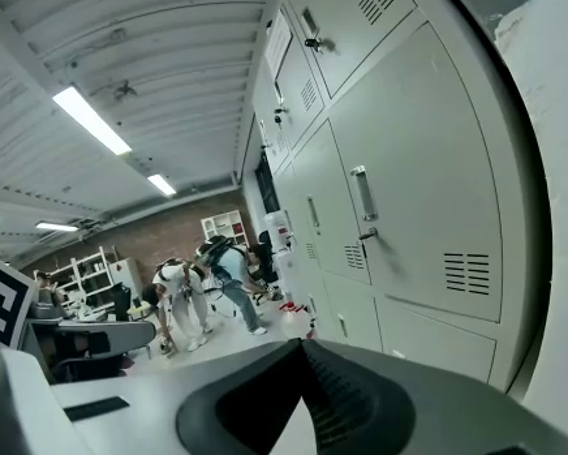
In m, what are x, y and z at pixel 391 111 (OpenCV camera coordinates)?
(0.170, -0.190, 0.268)

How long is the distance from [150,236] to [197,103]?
4051mm

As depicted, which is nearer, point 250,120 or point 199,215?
point 250,120

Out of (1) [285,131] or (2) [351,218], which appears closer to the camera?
(2) [351,218]

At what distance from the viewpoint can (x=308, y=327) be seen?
1.652 metres

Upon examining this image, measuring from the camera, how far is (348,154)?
16.03 inches

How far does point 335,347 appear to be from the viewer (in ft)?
0.295

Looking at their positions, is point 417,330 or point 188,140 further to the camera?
point 188,140

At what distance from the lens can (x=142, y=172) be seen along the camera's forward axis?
3291mm

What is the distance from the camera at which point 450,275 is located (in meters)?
0.238

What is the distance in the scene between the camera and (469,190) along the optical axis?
0.619ft

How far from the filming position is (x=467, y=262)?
20.8cm

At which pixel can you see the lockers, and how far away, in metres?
(401, 192), 0.297 metres

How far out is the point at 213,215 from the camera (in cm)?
530.0

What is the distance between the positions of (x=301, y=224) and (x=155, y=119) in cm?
271.3

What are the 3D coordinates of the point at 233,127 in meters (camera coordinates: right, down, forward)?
(-0.870, -1.725, 3.178)

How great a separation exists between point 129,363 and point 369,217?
371.2 cm

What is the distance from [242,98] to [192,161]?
6.518 feet
